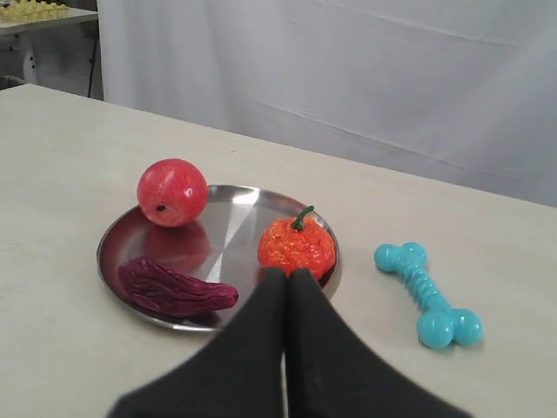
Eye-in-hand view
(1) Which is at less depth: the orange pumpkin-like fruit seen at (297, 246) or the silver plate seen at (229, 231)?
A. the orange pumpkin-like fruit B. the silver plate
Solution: A
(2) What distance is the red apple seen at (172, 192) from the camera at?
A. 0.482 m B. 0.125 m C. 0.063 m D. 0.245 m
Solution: A
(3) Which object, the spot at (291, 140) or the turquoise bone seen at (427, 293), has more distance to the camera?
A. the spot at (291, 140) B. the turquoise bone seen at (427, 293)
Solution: A
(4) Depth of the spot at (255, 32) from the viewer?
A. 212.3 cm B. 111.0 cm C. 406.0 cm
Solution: B
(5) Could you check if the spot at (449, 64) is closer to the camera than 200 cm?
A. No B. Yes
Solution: B
